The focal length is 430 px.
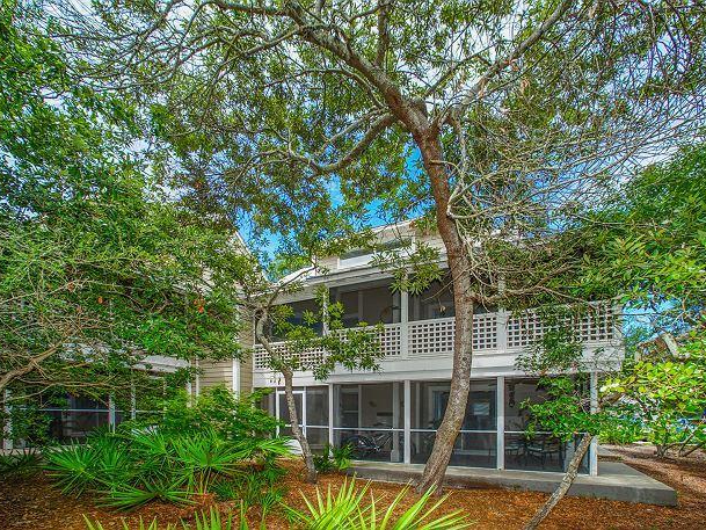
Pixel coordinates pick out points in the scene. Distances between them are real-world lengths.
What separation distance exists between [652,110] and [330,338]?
24.4 ft

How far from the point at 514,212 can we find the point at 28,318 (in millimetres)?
5899

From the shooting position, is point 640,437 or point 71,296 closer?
point 640,437

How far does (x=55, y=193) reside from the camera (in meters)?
5.42

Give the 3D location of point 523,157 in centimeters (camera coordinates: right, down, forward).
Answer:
(246, -155, 610)

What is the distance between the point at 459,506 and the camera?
23.2 ft

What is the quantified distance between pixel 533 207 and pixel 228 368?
1299 cm

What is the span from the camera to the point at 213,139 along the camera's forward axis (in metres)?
9.67

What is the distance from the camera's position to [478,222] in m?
6.39

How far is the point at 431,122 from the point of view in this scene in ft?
25.2

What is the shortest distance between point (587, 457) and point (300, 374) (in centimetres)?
848

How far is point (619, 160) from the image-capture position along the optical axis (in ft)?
16.5

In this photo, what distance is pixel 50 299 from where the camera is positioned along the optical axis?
4.43m

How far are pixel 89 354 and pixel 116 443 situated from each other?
6.93ft

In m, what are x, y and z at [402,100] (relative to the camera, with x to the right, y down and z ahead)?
(0.89, -2.95, 7.60)

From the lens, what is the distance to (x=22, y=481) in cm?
694

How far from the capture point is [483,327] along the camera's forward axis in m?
10.9

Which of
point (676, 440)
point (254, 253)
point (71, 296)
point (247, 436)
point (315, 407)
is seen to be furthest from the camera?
point (315, 407)

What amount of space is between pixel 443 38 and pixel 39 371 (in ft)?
27.6

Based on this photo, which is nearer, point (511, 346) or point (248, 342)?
point (511, 346)

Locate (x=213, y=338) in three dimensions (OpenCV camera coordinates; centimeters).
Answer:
(-231, 121, 710)

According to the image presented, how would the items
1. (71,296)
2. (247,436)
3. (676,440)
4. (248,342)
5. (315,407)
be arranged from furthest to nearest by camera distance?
(248,342) → (315,407) → (247,436) → (71,296) → (676,440)

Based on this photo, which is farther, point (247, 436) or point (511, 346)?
point (511, 346)
